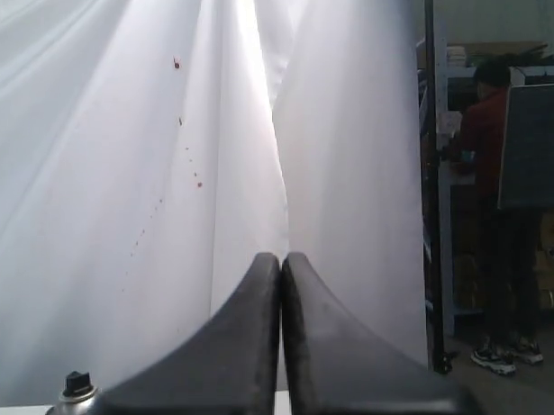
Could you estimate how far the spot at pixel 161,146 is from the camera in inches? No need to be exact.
approx. 33 inches
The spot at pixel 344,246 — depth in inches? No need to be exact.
approx. 37 inches
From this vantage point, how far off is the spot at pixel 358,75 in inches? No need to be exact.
approx. 35 inches
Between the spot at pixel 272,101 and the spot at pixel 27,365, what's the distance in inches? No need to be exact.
approx. 27 inches
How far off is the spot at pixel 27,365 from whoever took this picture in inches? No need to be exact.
approx. 34 inches
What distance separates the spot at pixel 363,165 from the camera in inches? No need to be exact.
approx. 36 inches
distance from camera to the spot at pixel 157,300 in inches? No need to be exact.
approx. 35 inches
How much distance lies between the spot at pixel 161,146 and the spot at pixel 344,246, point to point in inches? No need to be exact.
approx. 17 inches
